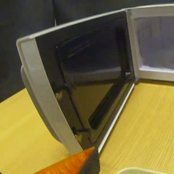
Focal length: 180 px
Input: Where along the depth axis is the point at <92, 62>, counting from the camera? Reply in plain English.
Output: Looks like 11.1 inches.
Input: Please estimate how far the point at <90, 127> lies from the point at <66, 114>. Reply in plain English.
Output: Somewhere around 2.8 inches.
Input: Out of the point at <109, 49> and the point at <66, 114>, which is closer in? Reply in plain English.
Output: Should be the point at <66, 114>.
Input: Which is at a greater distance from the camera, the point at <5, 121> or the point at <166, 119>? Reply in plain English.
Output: It's the point at <5, 121>.
